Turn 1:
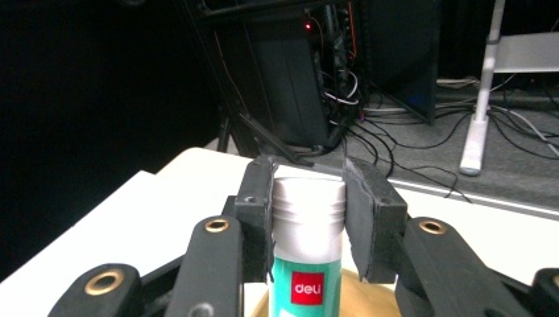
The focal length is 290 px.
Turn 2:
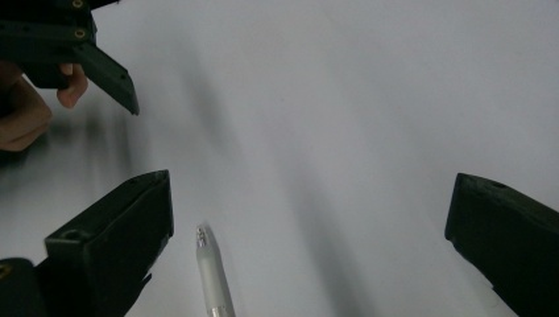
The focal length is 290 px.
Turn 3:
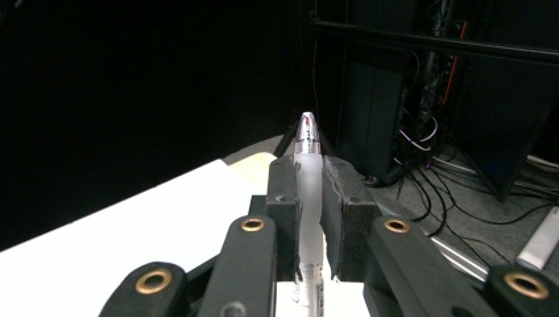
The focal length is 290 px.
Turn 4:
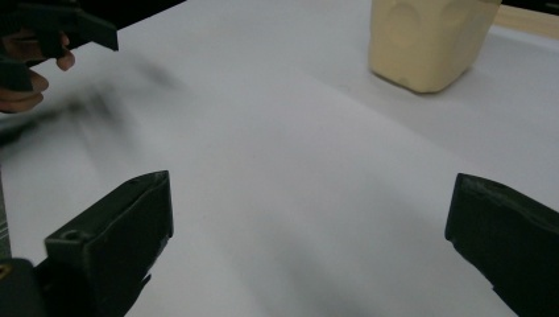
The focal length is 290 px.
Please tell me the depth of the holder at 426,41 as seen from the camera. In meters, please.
About 0.224 meters.
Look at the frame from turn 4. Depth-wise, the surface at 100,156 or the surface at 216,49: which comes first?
The surface at 100,156.
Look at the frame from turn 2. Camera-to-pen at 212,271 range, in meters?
About 0.188 meters.
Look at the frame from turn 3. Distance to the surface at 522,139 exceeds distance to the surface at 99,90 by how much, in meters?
About 0.241 meters.
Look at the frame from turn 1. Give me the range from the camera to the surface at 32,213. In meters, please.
About 0.778 meters.
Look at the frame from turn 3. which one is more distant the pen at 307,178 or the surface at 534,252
The surface at 534,252.
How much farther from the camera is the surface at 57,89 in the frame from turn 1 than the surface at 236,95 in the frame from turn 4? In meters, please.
0.488 meters.
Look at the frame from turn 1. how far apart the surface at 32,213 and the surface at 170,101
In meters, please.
About 0.573 meters.
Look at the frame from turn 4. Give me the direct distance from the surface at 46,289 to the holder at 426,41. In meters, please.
About 0.261 meters.
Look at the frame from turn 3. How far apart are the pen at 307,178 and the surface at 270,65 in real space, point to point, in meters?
About 1.190 meters.
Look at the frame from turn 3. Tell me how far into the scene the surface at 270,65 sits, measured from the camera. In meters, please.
About 1.210 meters.
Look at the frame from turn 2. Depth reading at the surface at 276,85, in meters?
About 0.250 meters.
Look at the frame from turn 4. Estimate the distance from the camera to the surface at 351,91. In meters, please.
About 0.285 meters.
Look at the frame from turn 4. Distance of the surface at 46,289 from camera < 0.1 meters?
Yes.
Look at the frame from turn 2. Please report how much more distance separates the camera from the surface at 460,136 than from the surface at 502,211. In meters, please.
About 0.140 meters.
